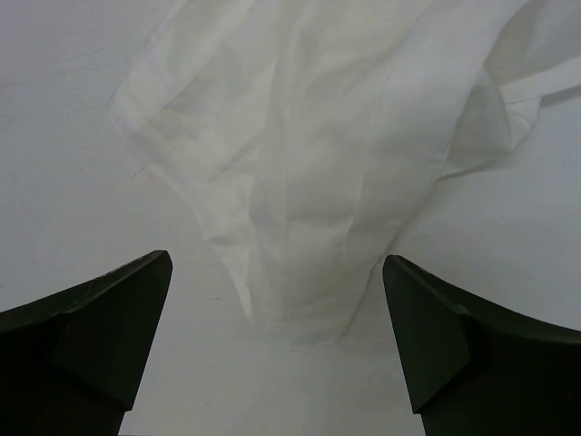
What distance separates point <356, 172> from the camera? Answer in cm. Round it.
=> 22 cm
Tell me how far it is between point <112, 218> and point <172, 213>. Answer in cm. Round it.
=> 6 cm
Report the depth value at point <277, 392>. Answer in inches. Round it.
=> 14 in
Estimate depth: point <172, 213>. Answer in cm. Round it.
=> 33 cm
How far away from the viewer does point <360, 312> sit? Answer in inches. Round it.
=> 13 in
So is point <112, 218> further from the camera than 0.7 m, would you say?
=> nope
